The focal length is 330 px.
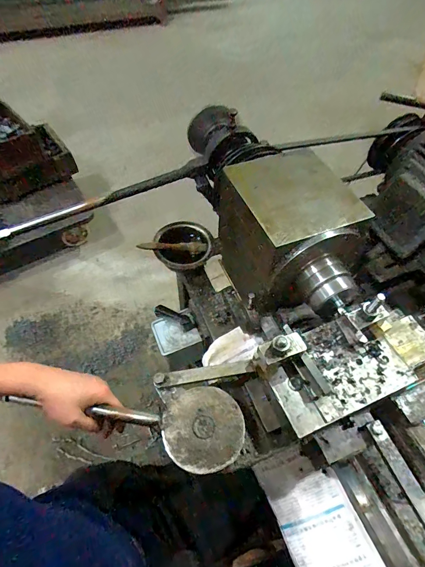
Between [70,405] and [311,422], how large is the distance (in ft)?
0.97

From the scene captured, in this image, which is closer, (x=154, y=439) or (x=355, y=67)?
(x=355, y=67)

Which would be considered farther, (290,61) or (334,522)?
(290,61)

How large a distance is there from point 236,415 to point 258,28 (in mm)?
570

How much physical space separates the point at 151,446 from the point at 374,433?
98.4 centimetres

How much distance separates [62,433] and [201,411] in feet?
3.39

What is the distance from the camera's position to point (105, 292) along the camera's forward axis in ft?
5.09

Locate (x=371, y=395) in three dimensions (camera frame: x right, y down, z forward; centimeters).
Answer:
(19.6, 13.7, 40.5)

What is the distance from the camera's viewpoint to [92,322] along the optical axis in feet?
4.88

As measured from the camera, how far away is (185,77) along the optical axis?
0.47m

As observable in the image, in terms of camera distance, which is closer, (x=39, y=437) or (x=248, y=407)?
(x=248, y=407)

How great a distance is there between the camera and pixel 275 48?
580 mm

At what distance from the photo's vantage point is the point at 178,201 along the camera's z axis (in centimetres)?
158.9

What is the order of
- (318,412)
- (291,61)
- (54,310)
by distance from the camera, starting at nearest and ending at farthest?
(318,412)
(291,61)
(54,310)

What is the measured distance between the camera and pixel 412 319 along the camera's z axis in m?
0.51

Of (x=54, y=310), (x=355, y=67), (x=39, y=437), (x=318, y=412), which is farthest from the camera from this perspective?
(x=54, y=310)

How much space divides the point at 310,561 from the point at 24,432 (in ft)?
3.62

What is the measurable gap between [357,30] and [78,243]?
1501 millimetres

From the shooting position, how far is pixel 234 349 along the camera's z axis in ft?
2.05

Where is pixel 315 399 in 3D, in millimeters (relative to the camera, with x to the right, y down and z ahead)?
(124, 140, 398)

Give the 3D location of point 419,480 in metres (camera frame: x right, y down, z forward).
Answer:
(0.280, 0.267, 0.444)

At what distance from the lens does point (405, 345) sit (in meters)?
0.48

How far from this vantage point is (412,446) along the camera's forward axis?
45.6cm
